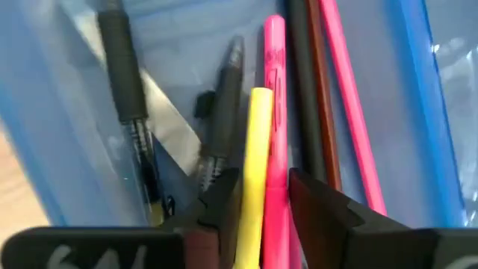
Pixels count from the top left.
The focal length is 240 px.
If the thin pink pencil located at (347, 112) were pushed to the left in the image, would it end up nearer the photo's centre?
Yes.

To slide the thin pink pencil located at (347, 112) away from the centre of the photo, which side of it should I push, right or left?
Left.

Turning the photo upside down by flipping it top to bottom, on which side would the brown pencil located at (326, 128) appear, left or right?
Right.

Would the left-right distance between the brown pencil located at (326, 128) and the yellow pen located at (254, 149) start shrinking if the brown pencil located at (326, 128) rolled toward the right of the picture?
No.

